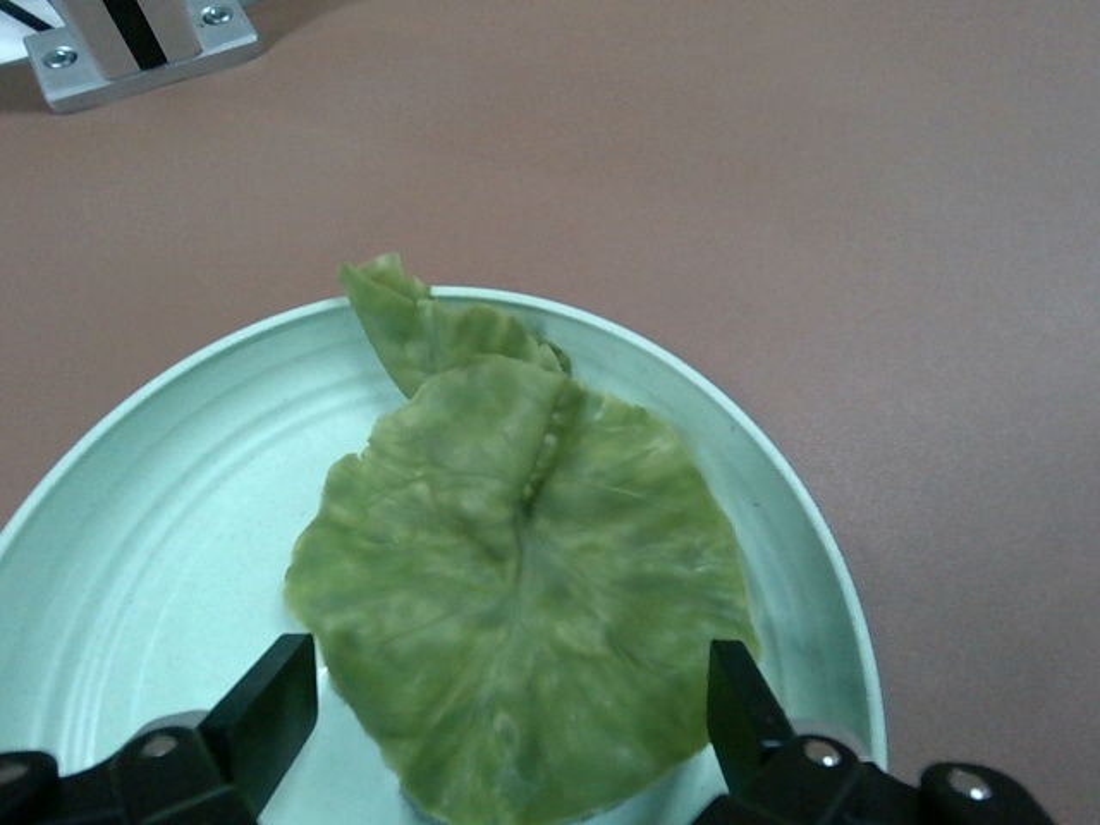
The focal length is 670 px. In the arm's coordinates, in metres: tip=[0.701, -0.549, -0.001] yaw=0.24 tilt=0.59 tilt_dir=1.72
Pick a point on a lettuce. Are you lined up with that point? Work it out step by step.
Lettuce: pixel (513, 576)
Going straight down, the gripper lands at: (513, 671)
Gap right in the image ~ -0.001 m
Gap up in the image ~ 0.022 m
Image right, in the arm's axes = (cos(yaw), sin(yaw)) = (cos(0.24), sin(0.24)) = (0.971, 0.238)
Image up, in the arm's axes = (-sin(yaw), cos(yaw)) = (-0.238, 0.971)
Move = gap right * image right + gap up * image up = -0.001 * (0.971, 0.238) + 0.022 * (-0.238, 0.971) = (-0.006, 0.021) m
Goal = tip + move = (0.701, -0.549) + (-0.006, 0.021) = (0.695, -0.528) m
Distance to move = sqrt((-0.006)**2 + 0.021**2) = 0.022 m
Lined up (within 0.02 m)? 0.022 >= 0.02, so no
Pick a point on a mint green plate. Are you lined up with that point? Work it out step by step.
Mint green plate: pixel (146, 550)
Going straight down, the gripper lands at: (513, 671)
Gap right in the image ~ -0.094 m
Gap up in the image ~ 0.028 m
Image right, in the arm's axes = (cos(yaw), sin(yaw)) = (cos(0.24), sin(0.24)) = (0.971, 0.238)
Image up, in the arm's axes = (-sin(yaw), cos(yaw)) = (-0.238, 0.971)
Move = gap right * image right + gap up * image up = -0.094 * (0.971, 0.238) + 0.028 * (-0.238, 0.971) = (-0.098, 0.005) m
Goal = tip + move = (0.701, -0.549) + (-0.098, 0.005) = (0.603, -0.544) m
Distance to move = sqrt((-0.098)**2 + 0.005**2) = 0.098 m
Lined up (within 0.02 m)? 0.098 >= 0.02, so no
